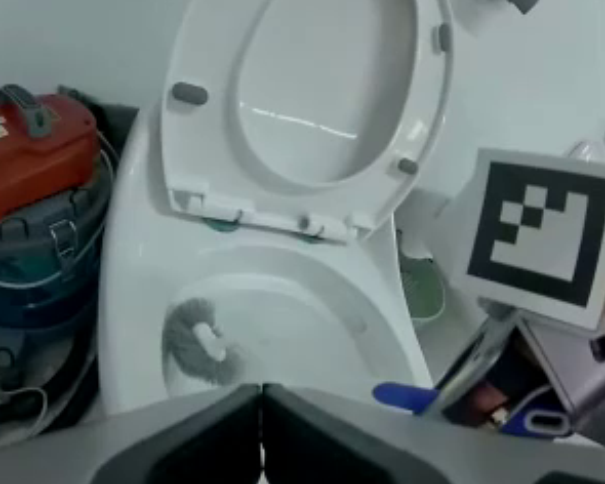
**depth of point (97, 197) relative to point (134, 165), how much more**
About 12.2 centimetres

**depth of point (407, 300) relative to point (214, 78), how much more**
About 56.9 centimetres

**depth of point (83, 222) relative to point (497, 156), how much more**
About 27.0 centimetres

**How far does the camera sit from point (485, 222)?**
About 12.6 centimetres

